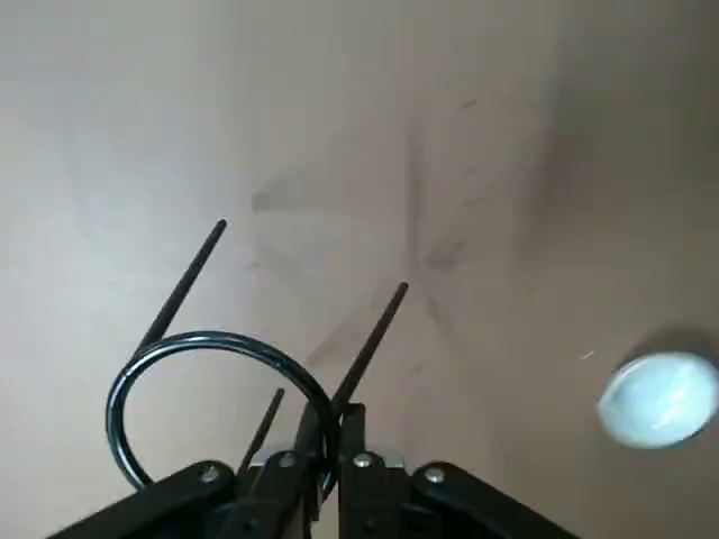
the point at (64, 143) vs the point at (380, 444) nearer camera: point at (64, 143)
